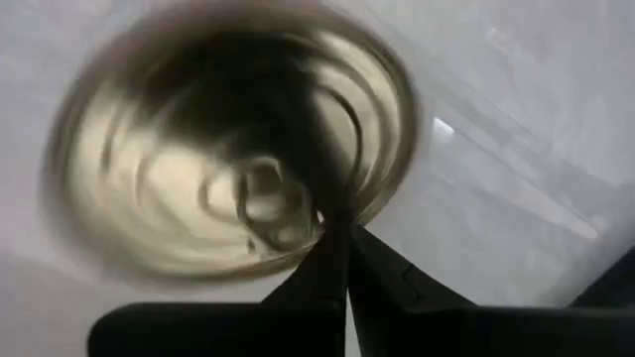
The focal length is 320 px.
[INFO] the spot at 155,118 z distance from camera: 13 cm
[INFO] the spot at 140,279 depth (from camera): 16 cm
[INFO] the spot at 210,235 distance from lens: 14 cm
